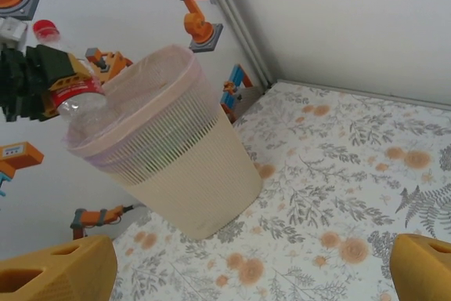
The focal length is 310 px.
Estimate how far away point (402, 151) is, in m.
0.549
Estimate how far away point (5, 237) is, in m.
0.674
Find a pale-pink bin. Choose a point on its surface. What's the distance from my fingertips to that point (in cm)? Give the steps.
Where the fingertips would meet: pixel (253, 250), depth ≈ 9.4 cm
Pale-pink bin: pixel (180, 179), depth ≈ 51.5 cm
Forward = object depth − fingertip depth = 51.5 − 9.4 = 42.1 cm
Right of the fingertips ≈ -11.9 cm
Down from the fingertips ≈ 3.4 cm
Straight-line distance = √(forward² + right² + down²) = √(42.1² + (-11.9)² + 3.4²) = 43.9 cm
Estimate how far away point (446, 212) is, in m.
0.441
